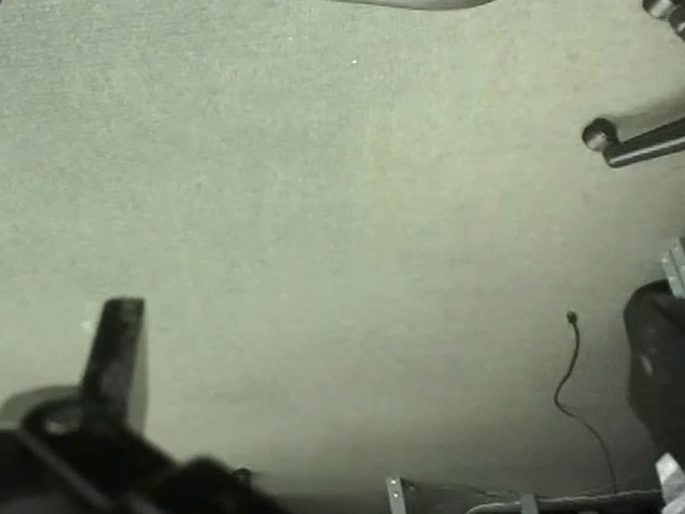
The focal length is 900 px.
Operator: Looking at this photo, is pixel x=295, y=110 or pixel x=255, y=314 farther from where the picture was taken?
Robot: It's pixel x=255, y=314.
Operator: Looking at this photo, is pixel x=674, y=26 or pixel x=145, y=223 farther from where the picture was taken?
Robot: It's pixel x=145, y=223.
Operator: Looking at this photo, is pixel x=525, y=289 or pixel x=228, y=118 farther from where the picture was taken?
Robot: It's pixel x=525, y=289.
Operator: Let me know the depth of pixel x=386, y=405.
Robot: It's roughly 293 centimetres from the lens.
Operator: Pixel x=295, y=110 from pixel x=145, y=223, distance?
Robot: Looks like 47 centimetres.
